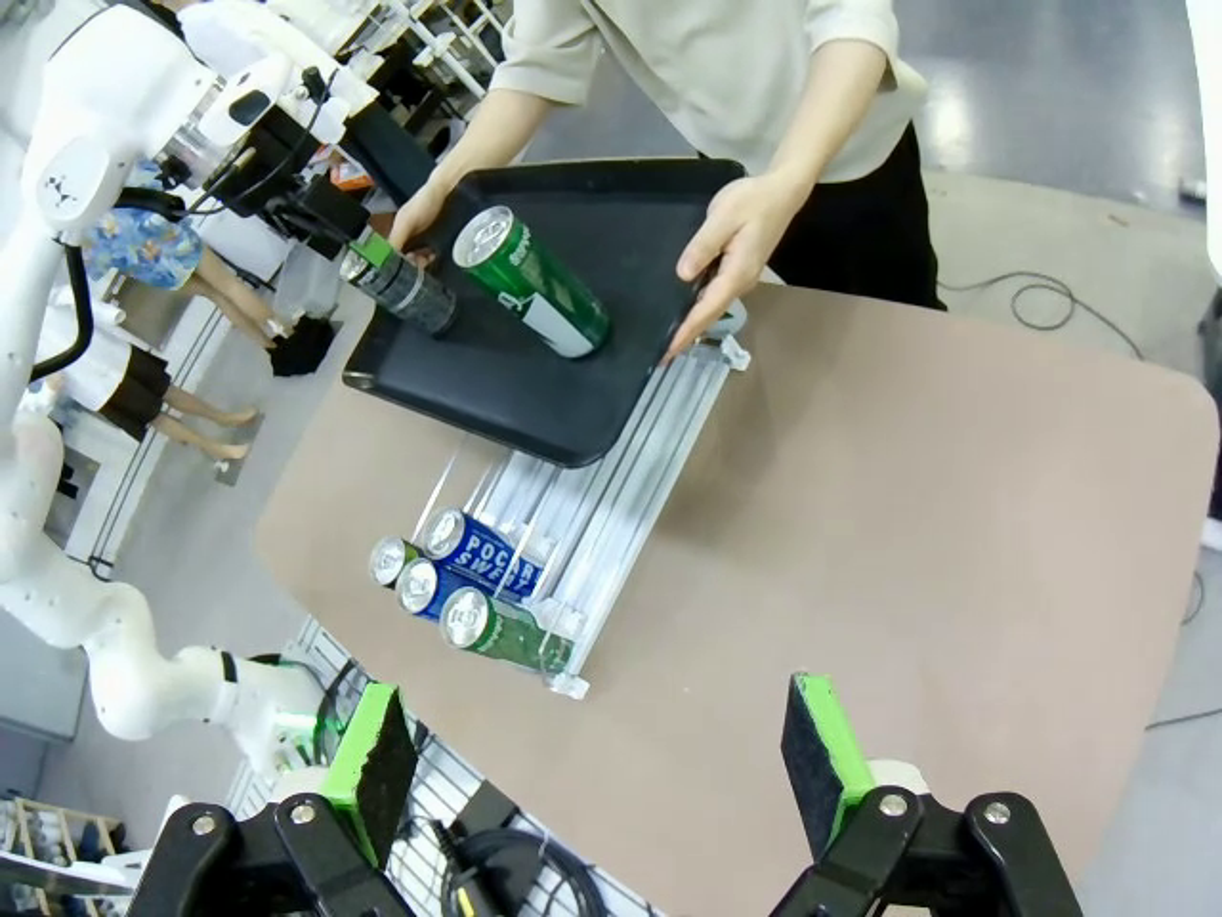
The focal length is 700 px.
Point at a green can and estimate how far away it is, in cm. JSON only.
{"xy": [499, 249], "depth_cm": 46.7}
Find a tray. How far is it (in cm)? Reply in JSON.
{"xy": [617, 218], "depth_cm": 60.9}
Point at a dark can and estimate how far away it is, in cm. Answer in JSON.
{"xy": [455, 539], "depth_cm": 60.3}
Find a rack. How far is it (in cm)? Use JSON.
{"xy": [583, 520], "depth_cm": 71.1}
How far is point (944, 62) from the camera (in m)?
1.839
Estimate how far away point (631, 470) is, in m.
0.704
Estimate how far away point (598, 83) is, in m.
2.794
